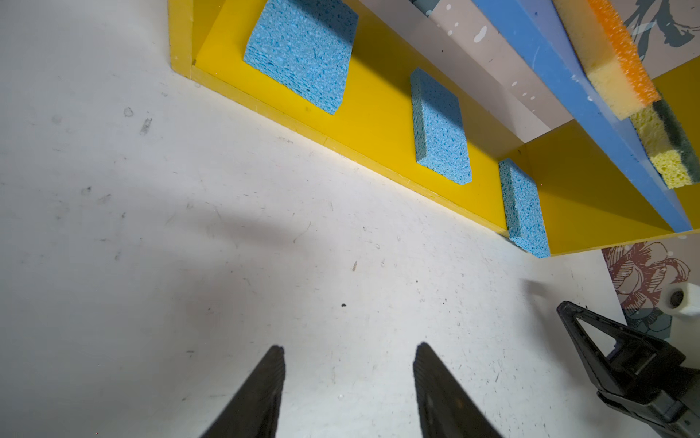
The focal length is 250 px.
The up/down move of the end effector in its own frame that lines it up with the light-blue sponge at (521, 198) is 4.7 cm down.
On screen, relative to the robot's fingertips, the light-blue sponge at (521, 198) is higher.
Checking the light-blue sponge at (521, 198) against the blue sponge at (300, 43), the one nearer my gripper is the blue sponge.
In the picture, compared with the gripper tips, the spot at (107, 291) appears higher.
